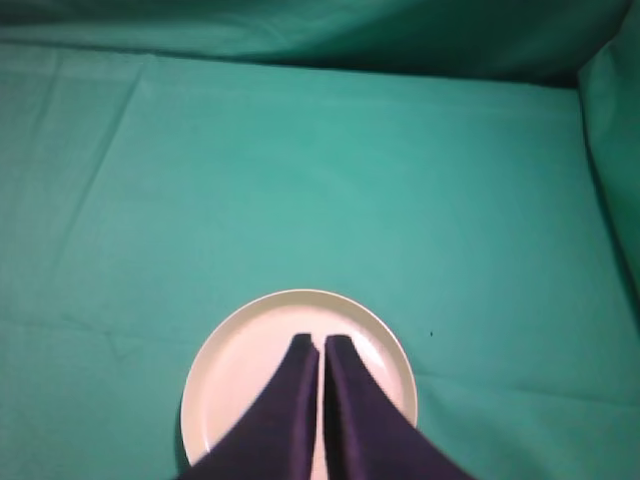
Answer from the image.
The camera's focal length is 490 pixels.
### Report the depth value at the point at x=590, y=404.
16.3 inches

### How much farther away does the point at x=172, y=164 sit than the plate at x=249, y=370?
4.8 inches

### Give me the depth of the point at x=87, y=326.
18.3 inches

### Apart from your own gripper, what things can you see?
A pale plate and green cloth

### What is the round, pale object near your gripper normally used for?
It is normally used for serving or holding food.

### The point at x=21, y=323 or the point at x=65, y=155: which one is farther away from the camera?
The point at x=65, y=155

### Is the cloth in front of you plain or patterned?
Plain, with a few creases

